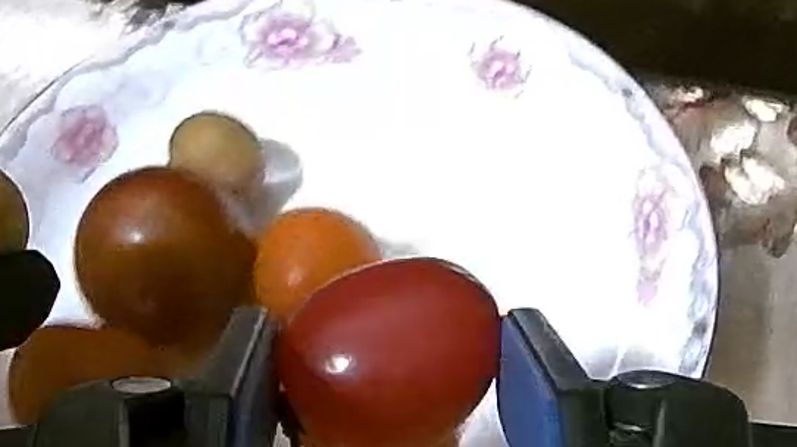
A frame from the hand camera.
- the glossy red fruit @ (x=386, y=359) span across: 29 mm
